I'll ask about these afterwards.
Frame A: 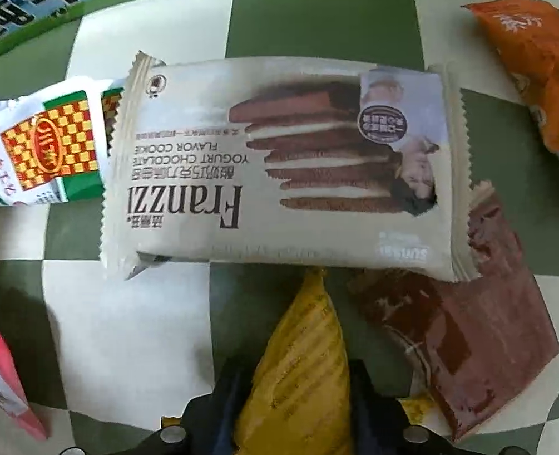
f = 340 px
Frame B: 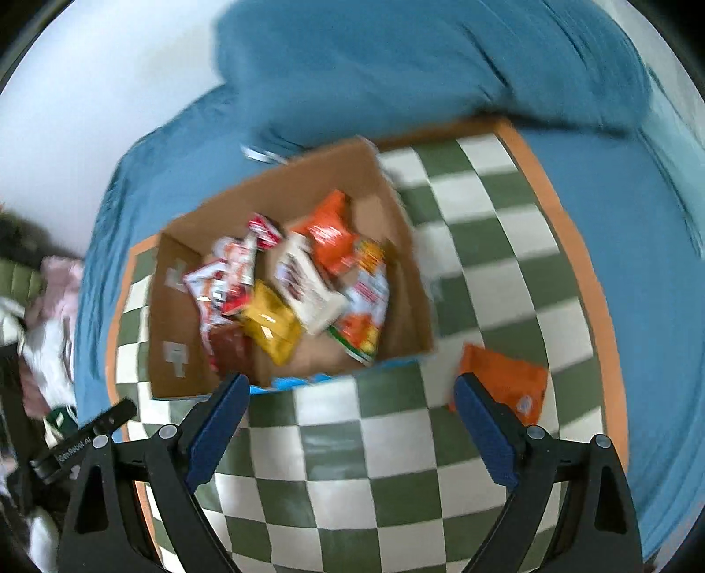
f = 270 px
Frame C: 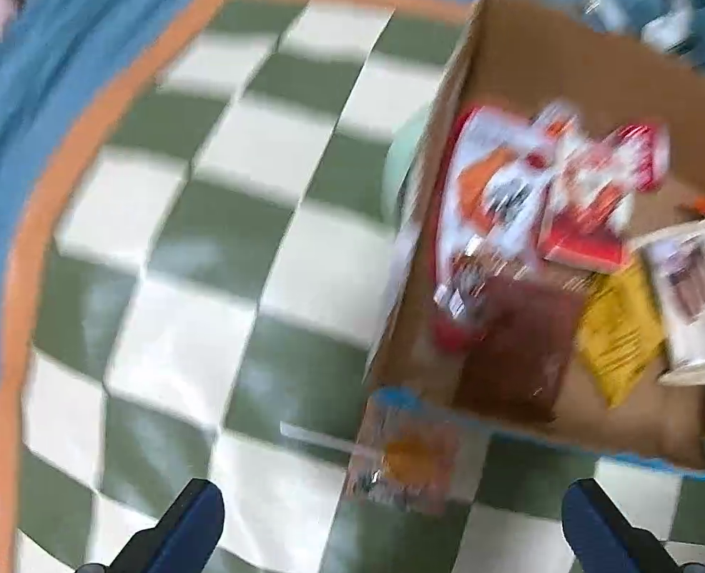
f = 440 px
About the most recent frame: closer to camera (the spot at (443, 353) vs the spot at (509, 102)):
The spot at (443, 353)
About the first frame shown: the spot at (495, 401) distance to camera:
104 mm
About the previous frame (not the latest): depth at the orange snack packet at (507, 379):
256 mm
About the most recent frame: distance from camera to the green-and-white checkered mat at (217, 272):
265 mm
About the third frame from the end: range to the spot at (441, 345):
106 mm
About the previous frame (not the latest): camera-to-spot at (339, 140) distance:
347 mm
